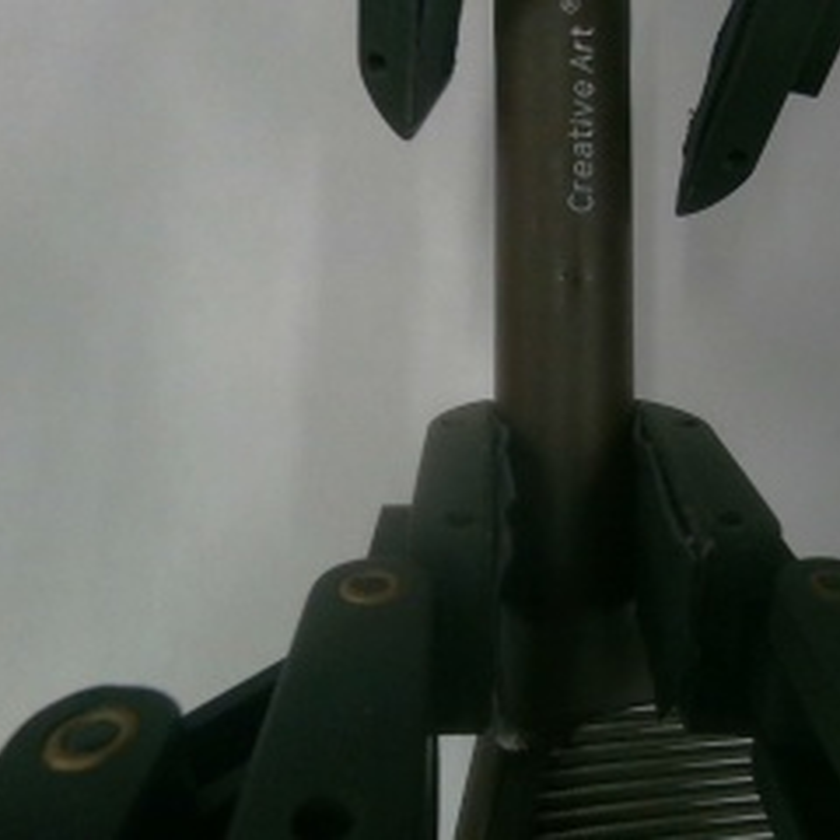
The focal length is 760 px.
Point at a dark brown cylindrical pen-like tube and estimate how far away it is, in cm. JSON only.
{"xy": [565, 320], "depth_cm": 8.1}
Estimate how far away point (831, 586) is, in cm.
6.7
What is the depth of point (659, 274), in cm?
16.3
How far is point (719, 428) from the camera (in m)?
0.16
